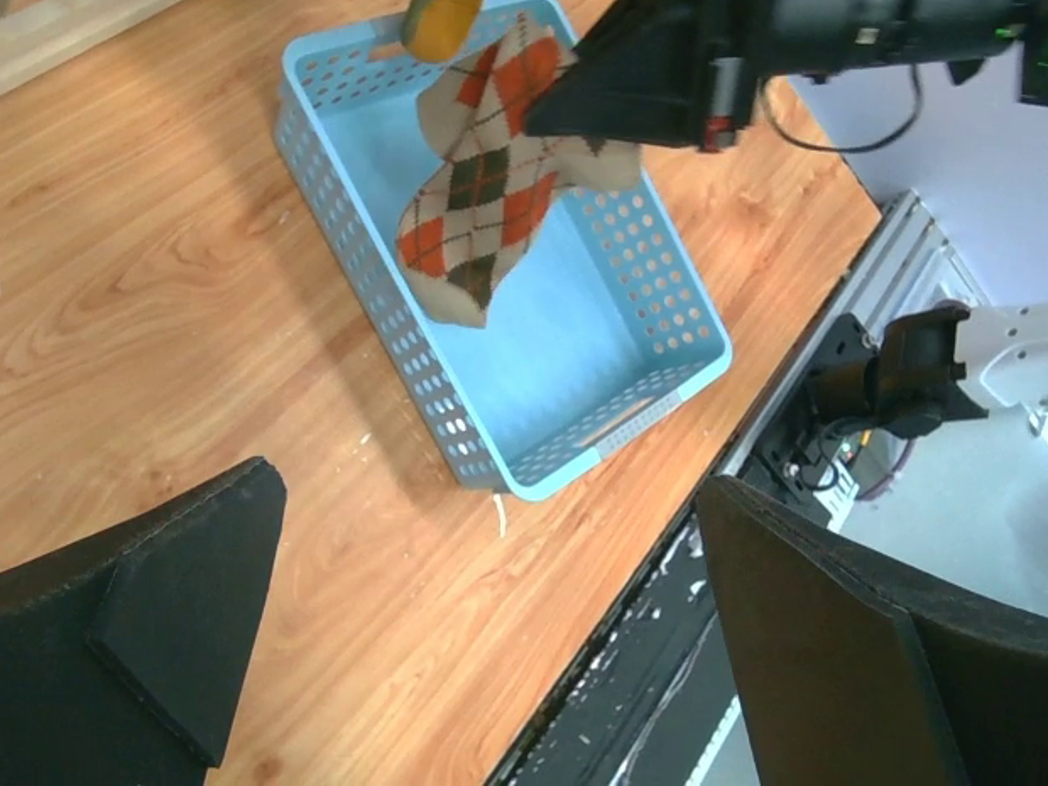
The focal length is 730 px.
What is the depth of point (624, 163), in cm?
37.4
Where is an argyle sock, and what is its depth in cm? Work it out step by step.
Location: (469, 227)
Endpoints: (419, 97), (539, 226)
Size in the image = sqrt((539 - 419)**2 + (226 - 97)**2) = 176 px
True size ~ 10.3 cm
Depth = focal length * true size / size in the image = 730 * 10.3 / 176 = 42.7 cm
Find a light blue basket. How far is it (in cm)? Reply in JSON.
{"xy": [538, 389], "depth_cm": 53.0}
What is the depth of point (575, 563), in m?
0.523
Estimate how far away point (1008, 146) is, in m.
0.726
